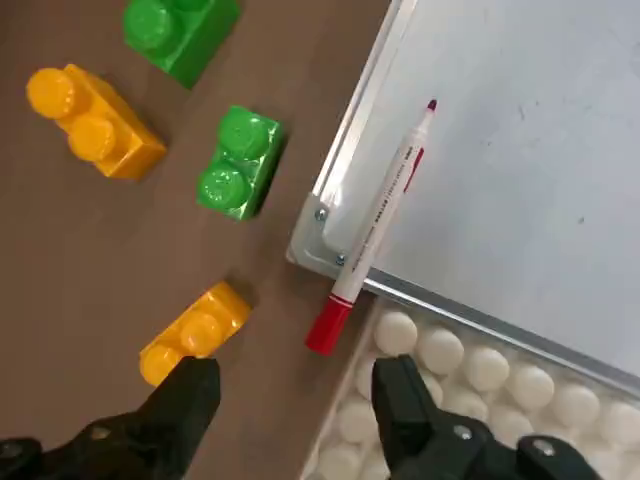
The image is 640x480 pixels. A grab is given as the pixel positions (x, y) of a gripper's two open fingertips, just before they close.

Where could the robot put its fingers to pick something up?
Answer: [[45, 121], [174, 127]]

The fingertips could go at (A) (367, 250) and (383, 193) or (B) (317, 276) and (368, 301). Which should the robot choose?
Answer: B

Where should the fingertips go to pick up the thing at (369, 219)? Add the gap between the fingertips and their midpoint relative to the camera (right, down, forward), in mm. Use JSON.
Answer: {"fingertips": [[348, 209], [401, 235]], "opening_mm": 36, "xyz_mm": [32, -13, 238]}

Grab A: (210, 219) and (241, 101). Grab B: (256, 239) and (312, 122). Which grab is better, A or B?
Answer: A

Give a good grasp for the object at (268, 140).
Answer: [[203, 149], [281, 181]]

